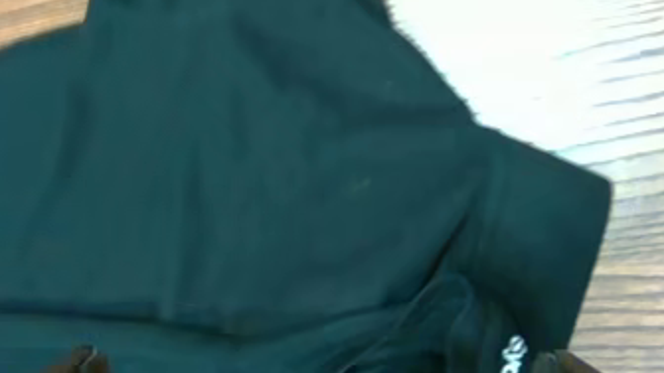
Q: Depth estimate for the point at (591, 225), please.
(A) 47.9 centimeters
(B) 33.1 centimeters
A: (B) 33.1 centimeters
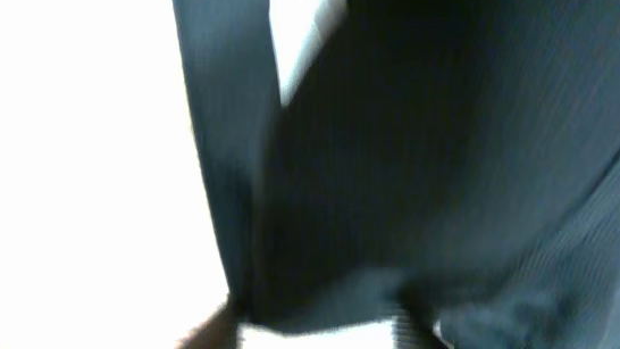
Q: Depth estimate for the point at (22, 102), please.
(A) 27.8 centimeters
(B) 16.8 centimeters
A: (B) 16.8 centimeters
